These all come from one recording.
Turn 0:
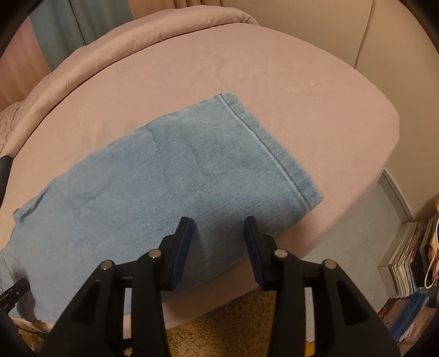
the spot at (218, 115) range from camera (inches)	6.4
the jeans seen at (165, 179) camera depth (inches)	5.4
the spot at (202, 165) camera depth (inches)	5.5
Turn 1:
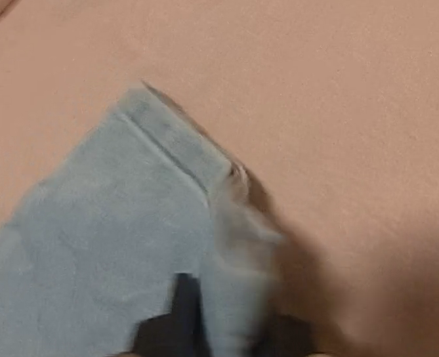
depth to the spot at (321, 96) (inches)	5.6
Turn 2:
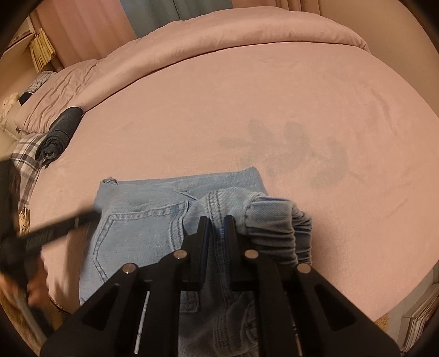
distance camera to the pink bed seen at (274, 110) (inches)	7.8
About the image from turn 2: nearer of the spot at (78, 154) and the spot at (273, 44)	spot at (78, 154)
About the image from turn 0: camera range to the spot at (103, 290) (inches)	1.9
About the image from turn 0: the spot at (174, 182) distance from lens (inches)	5.3
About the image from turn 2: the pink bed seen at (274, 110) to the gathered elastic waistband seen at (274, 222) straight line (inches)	6.3
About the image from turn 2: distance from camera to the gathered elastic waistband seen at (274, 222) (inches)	3.8
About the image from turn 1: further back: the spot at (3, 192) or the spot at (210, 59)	spot at (3, 192)
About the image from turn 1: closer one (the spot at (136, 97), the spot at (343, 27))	spot at (343, 27)
